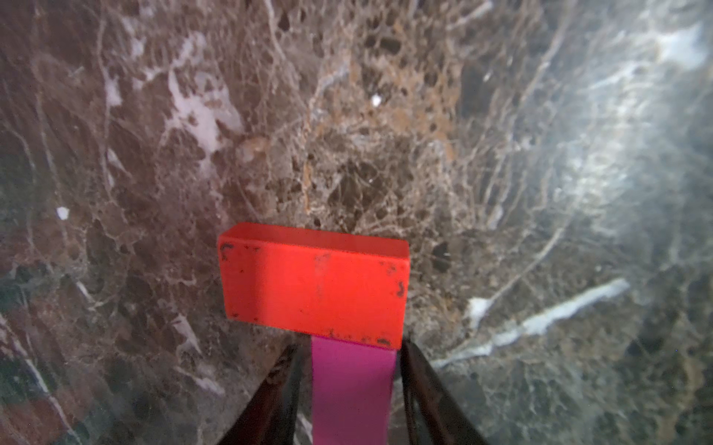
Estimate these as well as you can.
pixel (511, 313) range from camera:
3.3 inches
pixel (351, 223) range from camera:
3.4 inches
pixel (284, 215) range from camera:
3.5 inches
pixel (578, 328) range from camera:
3.2 inches
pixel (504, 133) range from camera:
2.7 inches
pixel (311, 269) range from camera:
3.0 inches
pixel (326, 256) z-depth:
2.9 inches
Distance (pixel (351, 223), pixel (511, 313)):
2.4 inches
